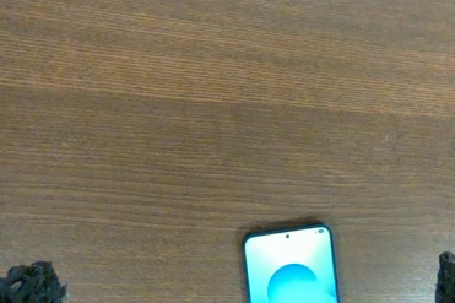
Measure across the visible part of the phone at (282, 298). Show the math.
True size ≈ 7.5 cm
Endpoints: (249, 302), (338, 292)
Size in the image = √((338 - 249)² + (302 - 292)²) = 90 px
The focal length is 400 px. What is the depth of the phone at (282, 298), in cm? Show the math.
Distance from the camera = focal length × true size / size in the image = 400 × 7.5 / 90 = 33.3 cm
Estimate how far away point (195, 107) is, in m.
0.328
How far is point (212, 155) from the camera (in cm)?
32.9
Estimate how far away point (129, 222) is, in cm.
31.4
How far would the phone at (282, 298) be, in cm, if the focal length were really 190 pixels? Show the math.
Distance from the camera = focal length × true size / size in the image = 190 × 7.5 / 90 = 15.8 cm
